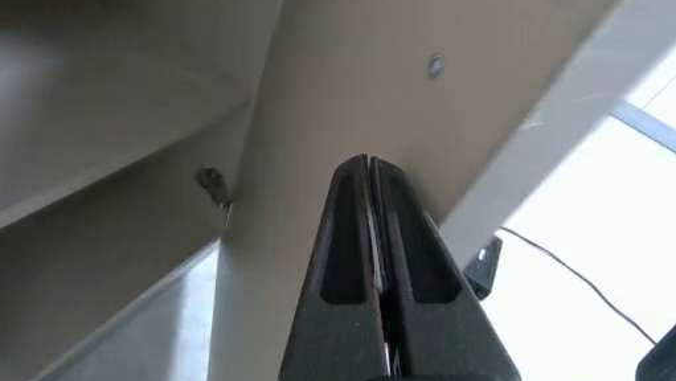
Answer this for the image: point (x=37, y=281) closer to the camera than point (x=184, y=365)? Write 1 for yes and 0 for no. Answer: 1
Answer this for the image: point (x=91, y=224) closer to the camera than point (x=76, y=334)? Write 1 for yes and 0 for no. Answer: 0
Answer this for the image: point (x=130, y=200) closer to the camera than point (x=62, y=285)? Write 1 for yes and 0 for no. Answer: 0
